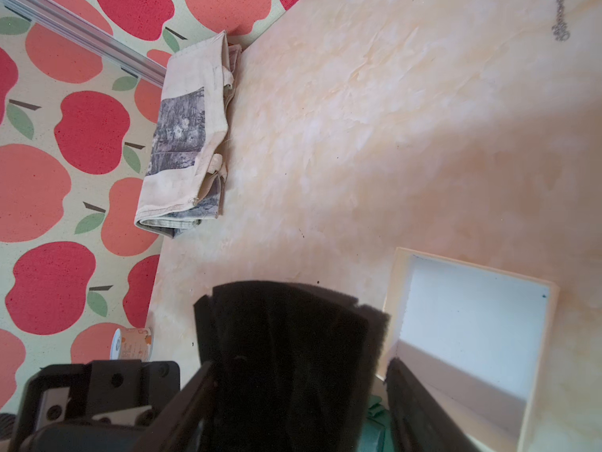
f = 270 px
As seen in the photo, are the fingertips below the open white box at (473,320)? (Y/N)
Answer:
Y
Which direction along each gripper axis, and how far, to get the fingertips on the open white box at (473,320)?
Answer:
right: 11.3 centimeters; down: 4.2 centimeters; forward: 6.9 centimeters
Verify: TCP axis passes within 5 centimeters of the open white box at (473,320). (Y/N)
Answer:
N
